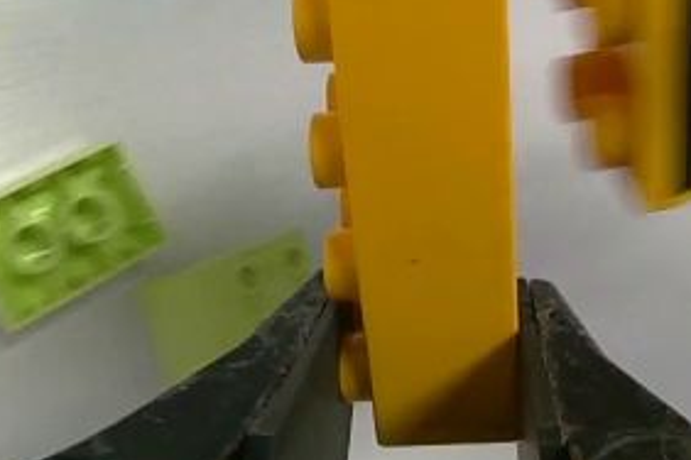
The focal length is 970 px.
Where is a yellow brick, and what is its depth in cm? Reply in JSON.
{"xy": [420, 135], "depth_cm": 10.9}
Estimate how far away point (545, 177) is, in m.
0.396
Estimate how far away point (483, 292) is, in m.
0.118
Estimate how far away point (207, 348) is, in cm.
27.4
